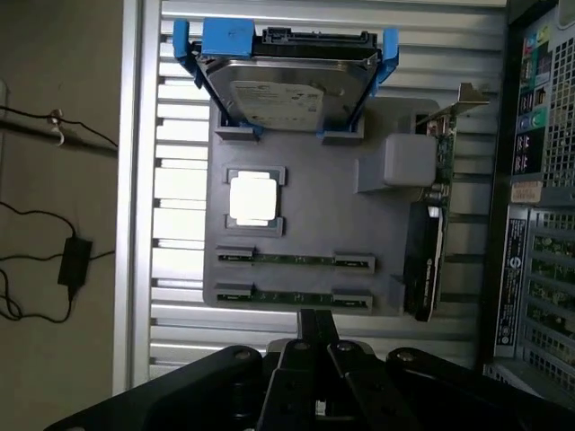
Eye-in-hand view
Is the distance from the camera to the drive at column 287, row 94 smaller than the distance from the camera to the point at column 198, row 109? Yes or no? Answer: Yes
